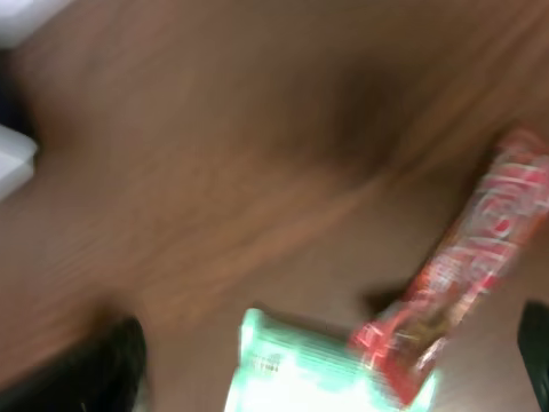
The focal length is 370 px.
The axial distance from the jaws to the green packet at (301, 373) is 0.100 m.
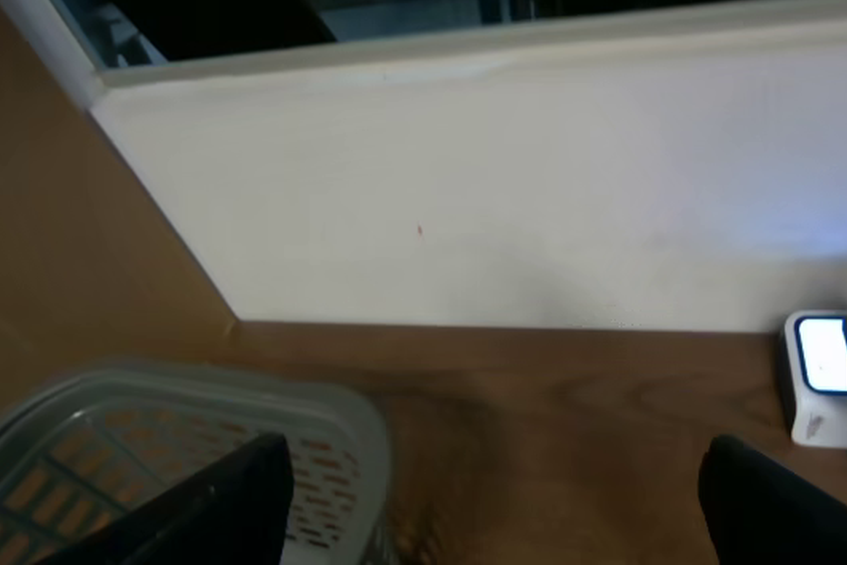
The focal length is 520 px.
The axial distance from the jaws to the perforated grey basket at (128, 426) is 0.235 m.
